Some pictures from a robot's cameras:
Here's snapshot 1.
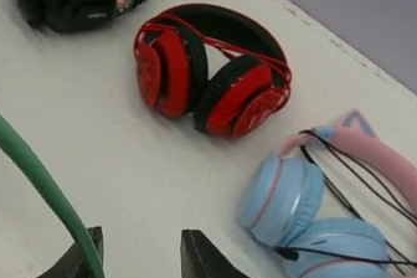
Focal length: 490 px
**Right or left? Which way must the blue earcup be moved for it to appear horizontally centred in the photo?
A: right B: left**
B

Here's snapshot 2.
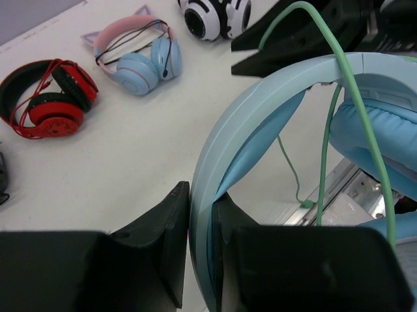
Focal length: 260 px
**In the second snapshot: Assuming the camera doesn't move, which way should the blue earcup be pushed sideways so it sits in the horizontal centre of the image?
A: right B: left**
A

